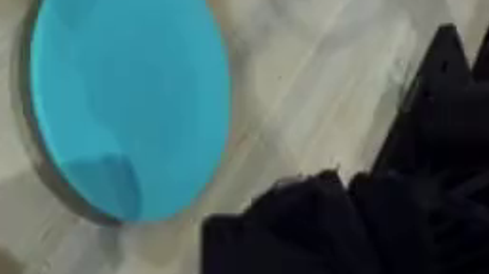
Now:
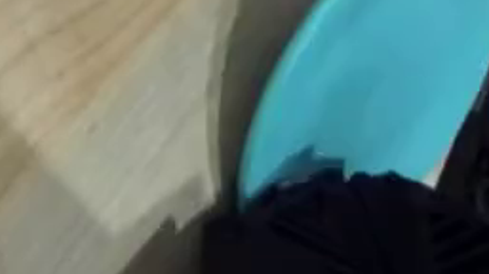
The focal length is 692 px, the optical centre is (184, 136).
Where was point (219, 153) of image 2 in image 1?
[14, 103]
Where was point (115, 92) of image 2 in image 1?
out of view
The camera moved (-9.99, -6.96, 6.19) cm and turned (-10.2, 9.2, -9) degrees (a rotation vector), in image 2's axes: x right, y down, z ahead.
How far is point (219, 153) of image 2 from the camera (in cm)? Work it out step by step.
In image 1: (14, 103)
Lens distortion: small
Corrected for the turn = (14, 103) rotated by (10.2, -9.2, 9) degrees = (-98, -66)
Disparity in x = -98 - 219 = -317 px
Pixels from centre = -98 - 184 = -282 px
Depth = (focal length * move right - pixels from centre * move ahead) / disparity = (692 * (-9.99) - (-282) * 6.19) / (-317) = (-6913.08 - (-1745.58)) / (-317) = -5167.5 / (-317) = 16.3 cm
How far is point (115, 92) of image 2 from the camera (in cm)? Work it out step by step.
In image 1: out of view, so can't triangulate
Depth by eye: about 13.1 cm
